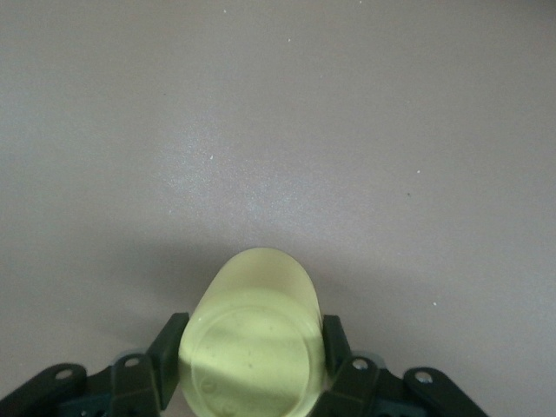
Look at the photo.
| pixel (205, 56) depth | 21.8 cm |
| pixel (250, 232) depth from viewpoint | 20.8 cm |
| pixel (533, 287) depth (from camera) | 20.7 cm |
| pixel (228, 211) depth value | 20.9 cm |
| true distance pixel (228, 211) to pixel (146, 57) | 11.5 cm |
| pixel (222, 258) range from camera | 20.7 cm |
